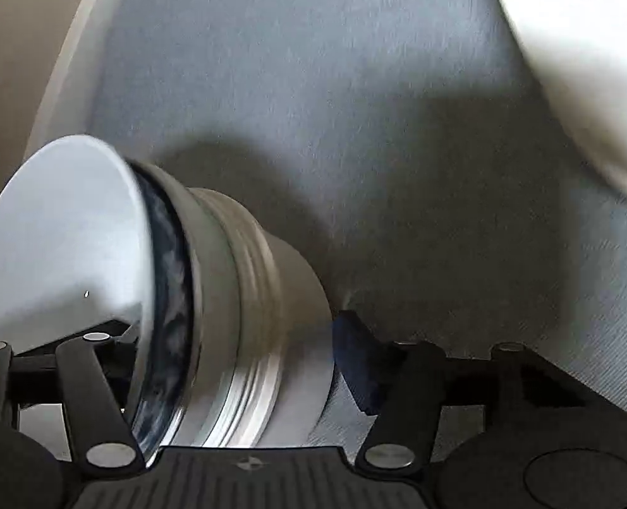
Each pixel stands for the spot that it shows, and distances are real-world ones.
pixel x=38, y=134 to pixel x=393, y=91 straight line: 0.240 m.
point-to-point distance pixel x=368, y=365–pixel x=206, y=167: 0.178 m.
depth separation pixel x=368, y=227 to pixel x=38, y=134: 0.088 m.
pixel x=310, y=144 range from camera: 0.217 m.
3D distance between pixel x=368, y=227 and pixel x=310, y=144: 0.052 m.
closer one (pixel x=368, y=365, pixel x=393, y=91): Pixel x=368, y=365.
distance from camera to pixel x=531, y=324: 0.152 m.
